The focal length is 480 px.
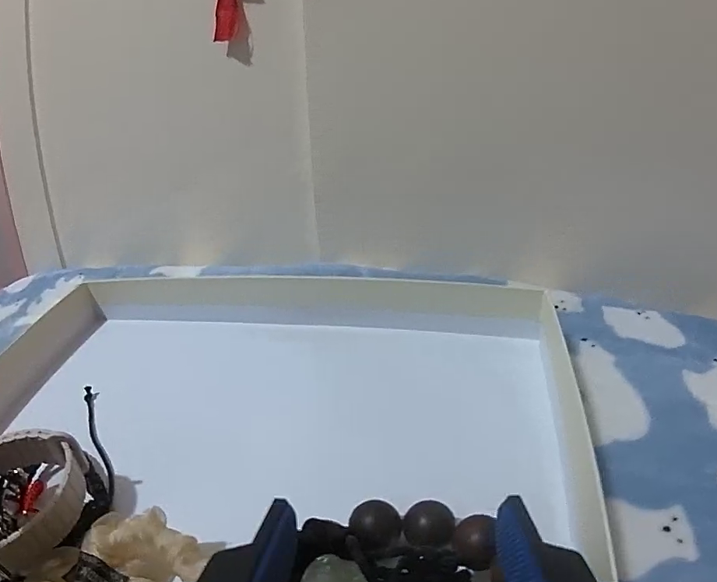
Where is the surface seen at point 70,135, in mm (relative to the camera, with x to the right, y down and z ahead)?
(-289, -170, 405)

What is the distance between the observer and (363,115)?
336mm

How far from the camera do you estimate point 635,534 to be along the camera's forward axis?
0.149m

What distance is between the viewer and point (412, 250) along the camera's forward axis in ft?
1.216

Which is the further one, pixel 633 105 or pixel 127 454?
pixel 633 105

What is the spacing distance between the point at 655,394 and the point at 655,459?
0.174ft

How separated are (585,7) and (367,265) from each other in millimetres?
263

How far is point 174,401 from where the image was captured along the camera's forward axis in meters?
0.244

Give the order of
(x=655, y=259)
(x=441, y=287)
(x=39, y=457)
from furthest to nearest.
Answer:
(x=655, y=259) > (x=441, y=287) > (x=39, y=457)

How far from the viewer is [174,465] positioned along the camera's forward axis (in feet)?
0.660

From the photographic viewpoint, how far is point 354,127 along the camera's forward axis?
1.122 feet

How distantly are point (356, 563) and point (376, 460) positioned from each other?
0.280 feet

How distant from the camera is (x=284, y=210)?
38.5 cm

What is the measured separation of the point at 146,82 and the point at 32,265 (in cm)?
28.3

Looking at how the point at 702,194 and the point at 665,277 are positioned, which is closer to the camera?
the point at 702,194

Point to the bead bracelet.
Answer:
[424,522]

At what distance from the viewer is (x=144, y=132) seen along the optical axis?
0.387 metres

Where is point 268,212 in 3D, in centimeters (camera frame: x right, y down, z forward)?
(-7.5, -6.7, 39.0)
